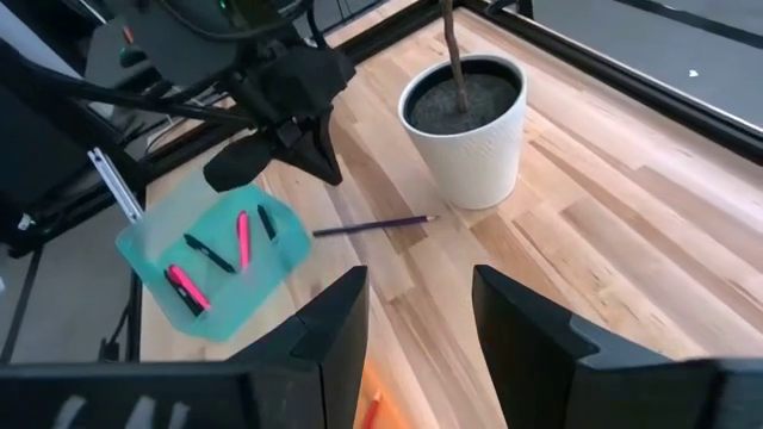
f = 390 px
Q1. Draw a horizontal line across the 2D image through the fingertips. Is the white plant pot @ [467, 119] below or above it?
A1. above

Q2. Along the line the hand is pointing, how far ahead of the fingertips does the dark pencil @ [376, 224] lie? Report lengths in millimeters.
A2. 377 mm

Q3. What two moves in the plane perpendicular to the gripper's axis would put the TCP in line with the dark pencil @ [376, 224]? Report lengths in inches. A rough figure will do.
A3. left 1 in, down 5 in

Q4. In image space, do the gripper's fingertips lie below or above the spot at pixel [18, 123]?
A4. below

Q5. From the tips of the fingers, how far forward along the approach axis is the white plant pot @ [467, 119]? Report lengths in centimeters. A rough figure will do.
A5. 31 cm

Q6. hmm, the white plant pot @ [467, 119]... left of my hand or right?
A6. right

